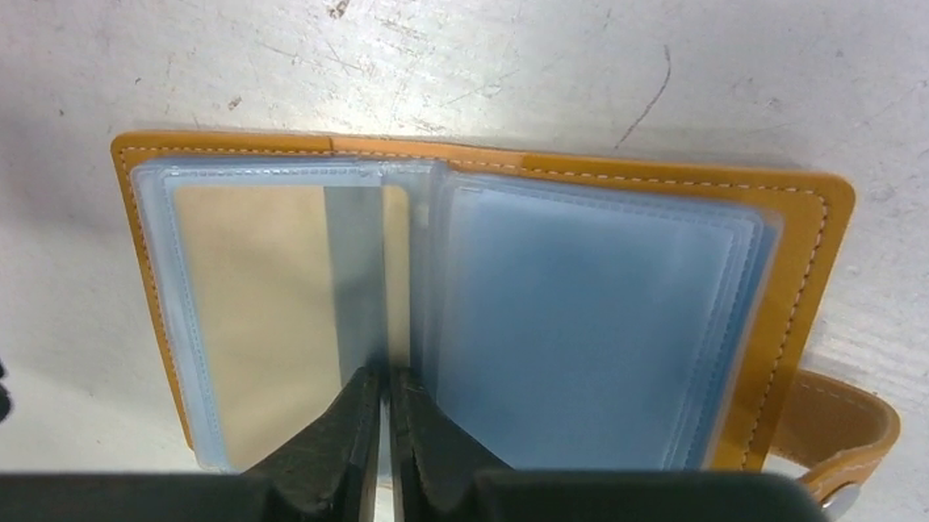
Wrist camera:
Should the end effector go left or right so it's aligned with the short tan strap at [848, 439]? -> right
how far is the hand from the pale blue-grey credit cards at [591, 334] at the finger tips
Measure in cm. Round it. Just the number. -> 5
Please tell me the depth of the short tan strap at [848, 439] as seen from the camera. Measure in cm. Round it. Just the number. -> 11
